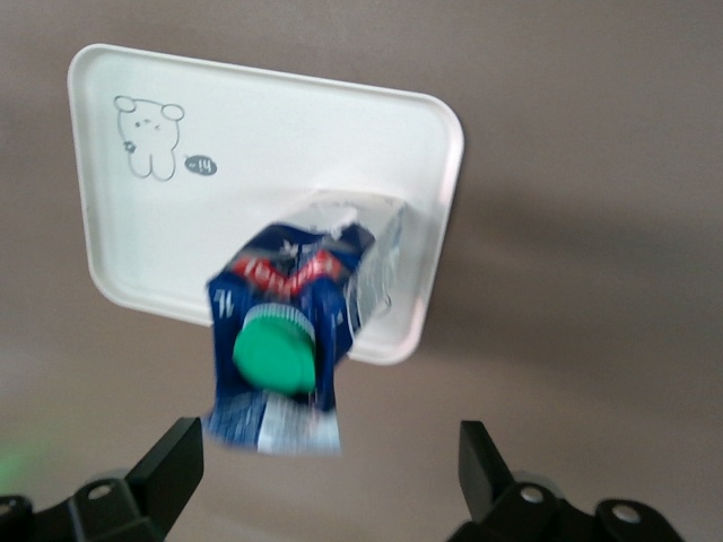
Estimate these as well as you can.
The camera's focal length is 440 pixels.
Prompt: Tell me if the spot at 290,243 is farther away than the spot at 293,381.
Response: Yes

Prompt: distance camera the spot at 296,363
I need it in mm. Number only.
Response: 174

Prompt: how far between the spot at 290,243 and the spot at 296,363
I need it in mm. Number only.
Response: 63

Prompt: Now determine: the spot at 104,188 or the spot at 349,277, which is farther from the camera?
Response: spot at 104,188

Prompt: How far does the spot at 521,417 lie from the point of view of this shot, in mm? Number only.
Response: 392

Prompt: What is the distance between the camera and the spot at 146,221, in mm? Number only.
Response: 388

Prompt: If you measured straight from the spot at 521,417 to the spot at 293,381 with a ruler, what would you get, in mm? Number only.
Response: 288

